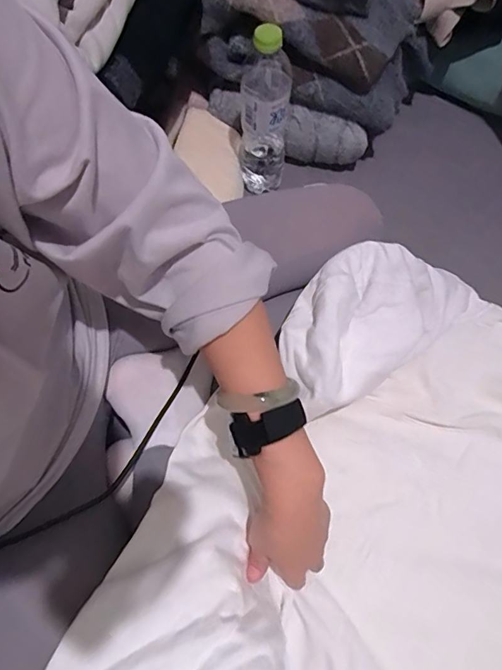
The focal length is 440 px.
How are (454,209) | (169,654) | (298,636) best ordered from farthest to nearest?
(454,209)
(298,636)
(169,654)

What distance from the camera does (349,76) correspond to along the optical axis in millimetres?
598

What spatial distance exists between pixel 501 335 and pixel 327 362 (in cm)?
29.0

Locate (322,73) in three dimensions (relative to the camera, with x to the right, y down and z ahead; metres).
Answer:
(0.096, -0.350, 0.604)

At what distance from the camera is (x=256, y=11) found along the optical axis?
1.833ft

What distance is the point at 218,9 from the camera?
586mm

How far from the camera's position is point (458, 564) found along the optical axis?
1.585ft

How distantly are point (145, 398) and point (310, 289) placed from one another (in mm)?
206

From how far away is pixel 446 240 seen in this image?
0.746 meters

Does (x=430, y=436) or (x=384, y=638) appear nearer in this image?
(x=384, y=638)

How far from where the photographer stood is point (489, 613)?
467mm

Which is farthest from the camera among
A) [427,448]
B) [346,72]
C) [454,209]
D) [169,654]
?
[454,209]

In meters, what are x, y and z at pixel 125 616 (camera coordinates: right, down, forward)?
(-0.095, 0.213, 0.332)

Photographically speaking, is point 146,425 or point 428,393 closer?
point 146,425

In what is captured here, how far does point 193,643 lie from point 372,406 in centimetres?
32.9

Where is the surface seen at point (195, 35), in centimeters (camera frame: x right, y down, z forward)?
(-7.3, -39.2, 59.0)

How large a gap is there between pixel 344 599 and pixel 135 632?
236mm

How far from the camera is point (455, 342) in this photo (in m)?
0.575

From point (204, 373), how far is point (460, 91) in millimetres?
679

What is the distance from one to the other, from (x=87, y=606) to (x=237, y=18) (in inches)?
26.36

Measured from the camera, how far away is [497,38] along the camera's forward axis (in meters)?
0.730

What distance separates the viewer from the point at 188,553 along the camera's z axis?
37.1 centimetres

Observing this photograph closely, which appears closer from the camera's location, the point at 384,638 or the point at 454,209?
the point at 384,638
